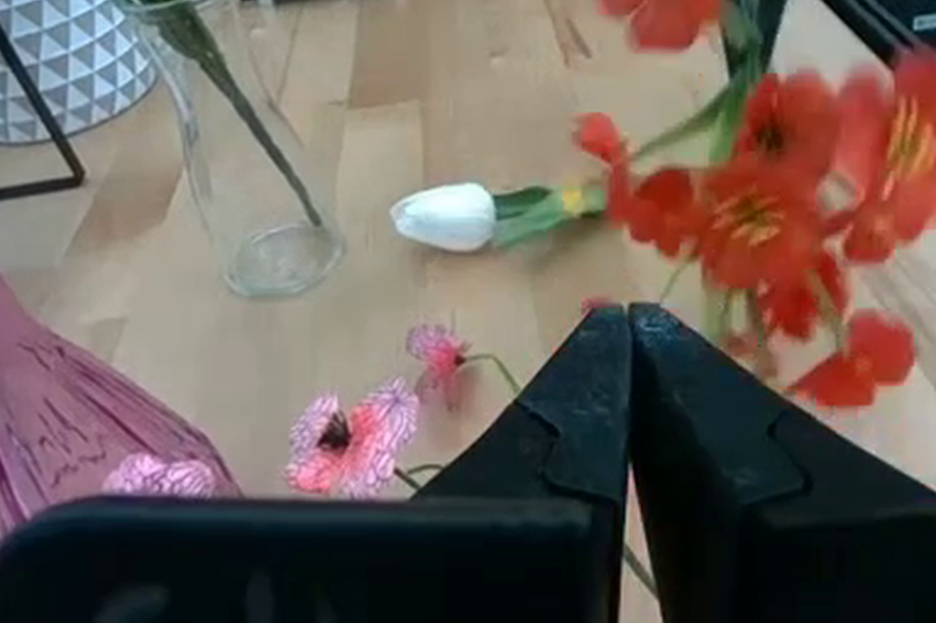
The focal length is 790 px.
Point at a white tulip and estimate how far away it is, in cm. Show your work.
Location: (443, 216)
Edges: (392, 217), (494, 217)
Apparent span = 494 - 392 = 102 px
Real span: about 4.8 cm
Depth = focal length * real span / apparent span = 790 * 4.8 / 102 = 37.2 cm
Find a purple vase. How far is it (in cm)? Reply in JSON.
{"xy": [69, 436], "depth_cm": 21.5}
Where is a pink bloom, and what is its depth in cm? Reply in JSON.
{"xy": [345, 445], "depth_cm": 19.5}
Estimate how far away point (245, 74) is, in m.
0.328
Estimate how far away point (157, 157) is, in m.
0.481
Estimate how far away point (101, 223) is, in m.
0.434
